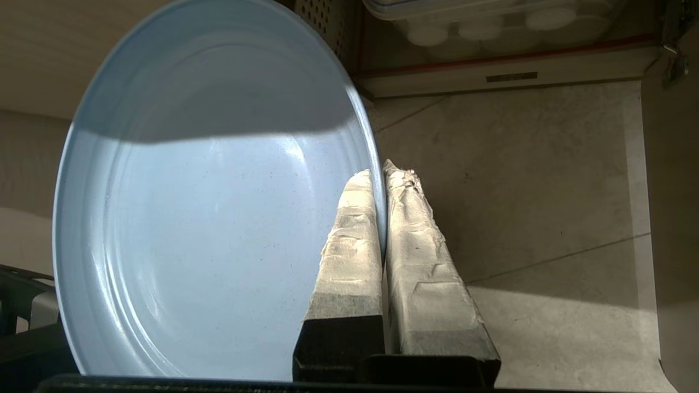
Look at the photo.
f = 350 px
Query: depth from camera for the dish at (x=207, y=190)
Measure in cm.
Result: 18.6 centimetres.
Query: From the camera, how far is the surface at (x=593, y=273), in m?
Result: Depth: 0.547 metres.
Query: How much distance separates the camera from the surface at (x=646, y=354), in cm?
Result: I'd say 51.6 centimetres.
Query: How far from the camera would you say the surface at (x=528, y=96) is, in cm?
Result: That's 59.0 centimetres.
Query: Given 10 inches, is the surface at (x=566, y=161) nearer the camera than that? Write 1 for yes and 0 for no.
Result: 0
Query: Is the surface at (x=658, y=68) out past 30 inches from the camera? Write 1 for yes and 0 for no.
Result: 0
